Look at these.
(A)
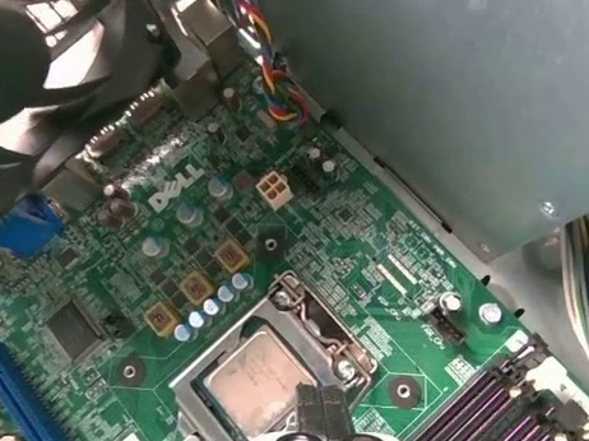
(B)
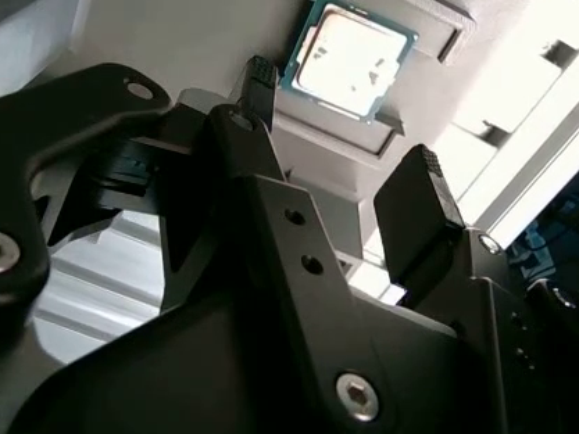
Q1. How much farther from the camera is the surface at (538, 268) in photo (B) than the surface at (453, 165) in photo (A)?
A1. 44.7in

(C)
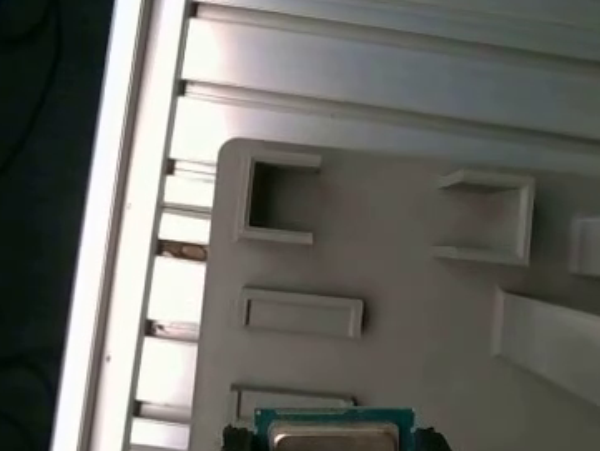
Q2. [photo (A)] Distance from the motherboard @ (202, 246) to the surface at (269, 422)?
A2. 2.8in

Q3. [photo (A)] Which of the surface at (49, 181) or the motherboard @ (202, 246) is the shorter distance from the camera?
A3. The surface at (49, 181)

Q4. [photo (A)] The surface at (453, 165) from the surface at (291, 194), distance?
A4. 2.6in

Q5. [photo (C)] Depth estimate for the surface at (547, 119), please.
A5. 13.0in

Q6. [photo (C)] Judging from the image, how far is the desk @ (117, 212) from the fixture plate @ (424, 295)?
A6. 6.1in

